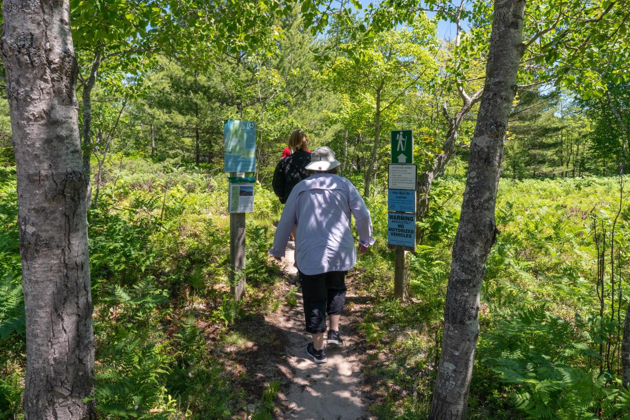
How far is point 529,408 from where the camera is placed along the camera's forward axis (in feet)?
7.82

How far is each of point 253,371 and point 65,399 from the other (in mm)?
1691

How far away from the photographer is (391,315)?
4688 millimetres

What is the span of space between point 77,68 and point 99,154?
17.7ft

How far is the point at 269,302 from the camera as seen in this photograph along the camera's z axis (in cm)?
500

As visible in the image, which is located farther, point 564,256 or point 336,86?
point 336,86

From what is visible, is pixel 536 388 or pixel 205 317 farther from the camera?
pixel 205 317

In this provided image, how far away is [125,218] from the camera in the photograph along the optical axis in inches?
221

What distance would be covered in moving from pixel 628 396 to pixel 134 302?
3952 mm

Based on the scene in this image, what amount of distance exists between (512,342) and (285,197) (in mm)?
3578

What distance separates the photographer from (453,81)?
6551mm

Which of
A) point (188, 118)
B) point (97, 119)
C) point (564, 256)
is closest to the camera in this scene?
point (564, 256)

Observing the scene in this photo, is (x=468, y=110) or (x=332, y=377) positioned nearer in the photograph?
(x=332, y=377)

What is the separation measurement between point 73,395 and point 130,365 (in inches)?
16.1

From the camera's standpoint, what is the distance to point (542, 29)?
561cm

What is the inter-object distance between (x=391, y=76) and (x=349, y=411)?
9.60 metres

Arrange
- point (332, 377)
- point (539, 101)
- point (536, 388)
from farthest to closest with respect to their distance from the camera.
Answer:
point (539, 101), point (332, 377), point (536, 388)

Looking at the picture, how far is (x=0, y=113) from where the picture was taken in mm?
18219

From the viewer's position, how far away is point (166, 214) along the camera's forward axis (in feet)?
20.4

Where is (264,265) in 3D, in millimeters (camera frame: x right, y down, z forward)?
(-828, 915, 5840)

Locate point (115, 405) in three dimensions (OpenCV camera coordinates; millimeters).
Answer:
(-1289, 1265, 2287)

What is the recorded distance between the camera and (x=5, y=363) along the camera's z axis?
299cm

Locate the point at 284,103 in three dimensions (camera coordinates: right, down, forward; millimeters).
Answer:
(-1443, -5019, 16609)
